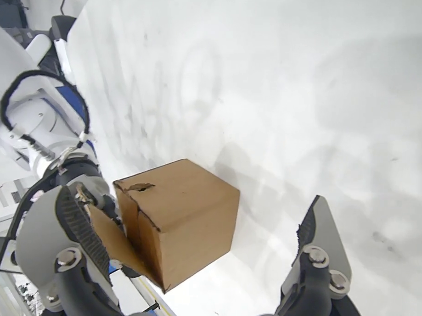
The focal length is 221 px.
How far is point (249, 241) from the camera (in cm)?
20.5
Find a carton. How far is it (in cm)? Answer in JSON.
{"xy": [202, 200], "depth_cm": 17.6}
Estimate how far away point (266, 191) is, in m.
0.169
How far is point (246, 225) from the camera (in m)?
0.202
